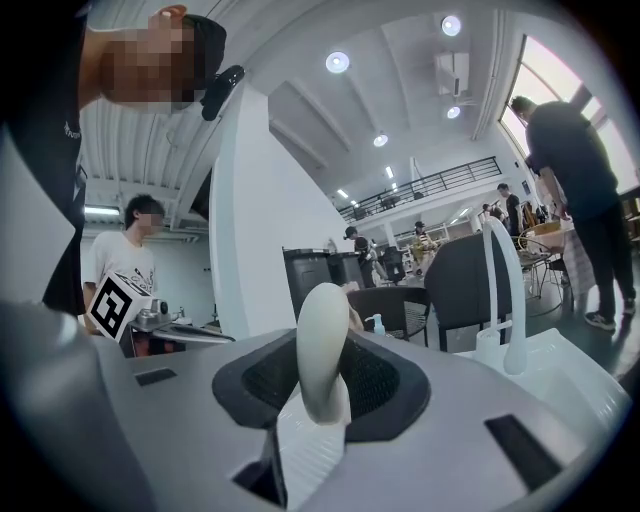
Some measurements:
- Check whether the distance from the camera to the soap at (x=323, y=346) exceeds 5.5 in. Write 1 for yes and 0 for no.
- 0
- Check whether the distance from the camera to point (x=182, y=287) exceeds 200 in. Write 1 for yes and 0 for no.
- 0
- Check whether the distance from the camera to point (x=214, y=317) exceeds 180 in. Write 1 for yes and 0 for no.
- 0
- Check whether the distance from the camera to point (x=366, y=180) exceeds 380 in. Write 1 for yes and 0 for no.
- 0
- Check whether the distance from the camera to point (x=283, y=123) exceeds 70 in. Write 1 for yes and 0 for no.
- 1
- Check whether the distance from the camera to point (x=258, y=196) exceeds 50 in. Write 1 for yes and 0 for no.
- 0
